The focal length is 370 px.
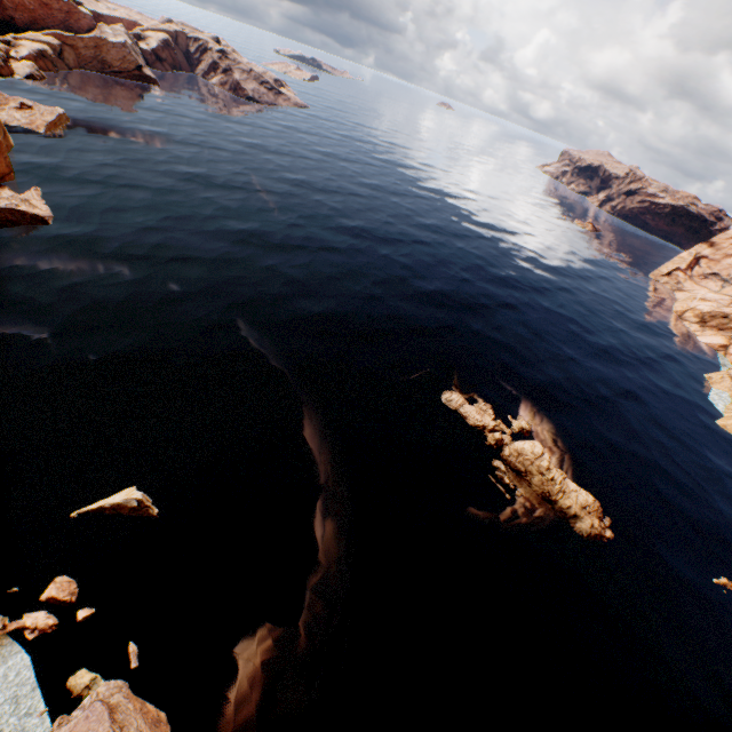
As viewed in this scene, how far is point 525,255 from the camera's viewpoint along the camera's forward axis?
7750 centimetres

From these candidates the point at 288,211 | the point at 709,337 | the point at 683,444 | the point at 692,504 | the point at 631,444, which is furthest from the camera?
the point at 709,337

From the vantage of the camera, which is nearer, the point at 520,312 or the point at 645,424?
the point at 645,424

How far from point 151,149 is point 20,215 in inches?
1325

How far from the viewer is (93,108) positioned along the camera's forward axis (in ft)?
231

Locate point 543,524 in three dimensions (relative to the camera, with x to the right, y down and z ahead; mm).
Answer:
(14161, 12612, 29141)

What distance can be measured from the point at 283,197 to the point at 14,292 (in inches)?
1686

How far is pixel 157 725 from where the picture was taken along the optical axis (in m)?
15.2

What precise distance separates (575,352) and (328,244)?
39169 millimetres

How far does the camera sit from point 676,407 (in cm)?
4838

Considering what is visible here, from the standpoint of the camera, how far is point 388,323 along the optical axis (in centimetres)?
4406

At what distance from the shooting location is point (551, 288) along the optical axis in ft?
221

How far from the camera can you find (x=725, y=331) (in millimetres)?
68812

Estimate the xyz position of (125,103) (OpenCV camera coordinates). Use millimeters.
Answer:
(-51145, -55761, 77750)

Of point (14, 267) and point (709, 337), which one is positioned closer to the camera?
point (14, 267)

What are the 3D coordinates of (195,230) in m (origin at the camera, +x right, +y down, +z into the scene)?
(-22.18, -17.58, 47.47)

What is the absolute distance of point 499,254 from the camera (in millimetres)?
73375

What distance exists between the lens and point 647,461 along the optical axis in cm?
3847

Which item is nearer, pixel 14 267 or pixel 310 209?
pixel 14 267

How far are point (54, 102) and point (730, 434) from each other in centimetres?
12014

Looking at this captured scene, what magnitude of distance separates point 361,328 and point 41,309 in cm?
2904

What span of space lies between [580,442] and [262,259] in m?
42.4

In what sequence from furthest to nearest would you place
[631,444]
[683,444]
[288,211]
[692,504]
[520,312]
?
[288,211]
[520,312]
[683,444]
[631,444]
[692,504]
